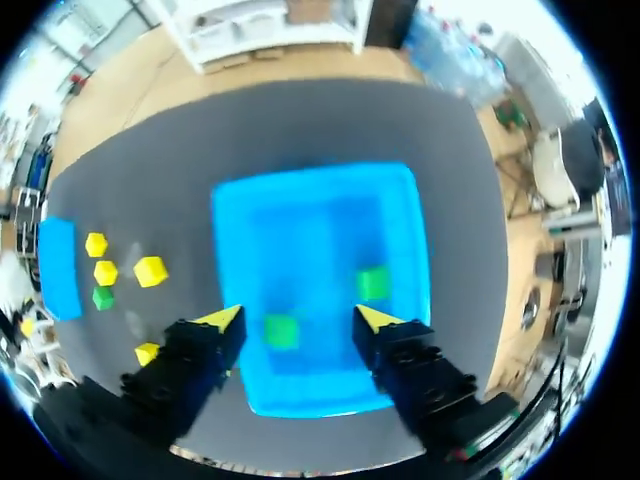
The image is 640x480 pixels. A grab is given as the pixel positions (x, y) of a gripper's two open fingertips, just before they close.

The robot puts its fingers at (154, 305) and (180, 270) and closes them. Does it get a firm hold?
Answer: No

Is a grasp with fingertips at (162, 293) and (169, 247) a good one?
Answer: No

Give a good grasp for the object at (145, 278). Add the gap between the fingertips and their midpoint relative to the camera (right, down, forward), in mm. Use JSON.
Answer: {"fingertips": [[152, 292], [158, 248]], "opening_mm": 66, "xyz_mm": [-208, 51, 230]}

